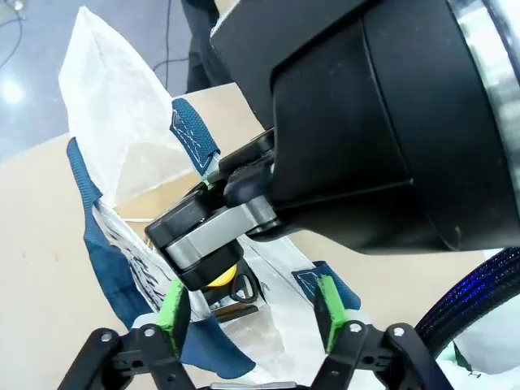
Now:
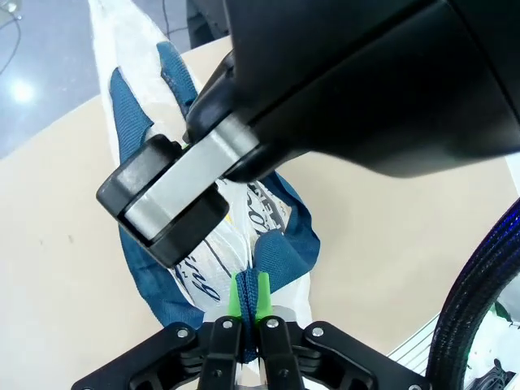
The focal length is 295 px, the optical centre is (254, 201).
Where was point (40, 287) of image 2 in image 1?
[18, 300]
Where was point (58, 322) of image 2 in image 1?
[33, 337]
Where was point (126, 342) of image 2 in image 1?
hidden
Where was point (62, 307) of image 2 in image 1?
[38, 323]
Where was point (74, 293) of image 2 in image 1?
[52, 311]
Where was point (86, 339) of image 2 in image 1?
[59, 357]
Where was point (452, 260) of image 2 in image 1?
[417, 313]
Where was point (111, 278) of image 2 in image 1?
[91, 302]
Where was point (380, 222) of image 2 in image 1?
[351, 274]
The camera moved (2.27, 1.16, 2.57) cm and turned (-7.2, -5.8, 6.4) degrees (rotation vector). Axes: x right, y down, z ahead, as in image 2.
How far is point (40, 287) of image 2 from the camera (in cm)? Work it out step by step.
Same point in image 1: (18, 300)
Lens distortion: too large to triangulate
Depth by eye ~ 36.7 cm
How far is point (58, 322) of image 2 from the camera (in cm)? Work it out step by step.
Same point in image 1: (33, 337)
Lens distortion: too large to triangulate
Depth by eye ~ 36.6 cm
